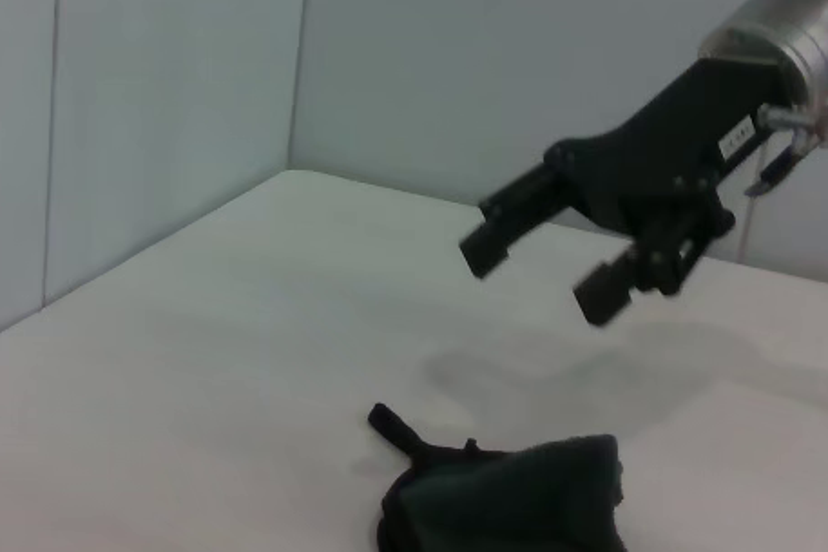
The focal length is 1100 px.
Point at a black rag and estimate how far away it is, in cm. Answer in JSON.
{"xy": [470, 505], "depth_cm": 51.6}
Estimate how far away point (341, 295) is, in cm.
75.6
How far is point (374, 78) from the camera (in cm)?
97.8
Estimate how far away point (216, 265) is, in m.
0.786
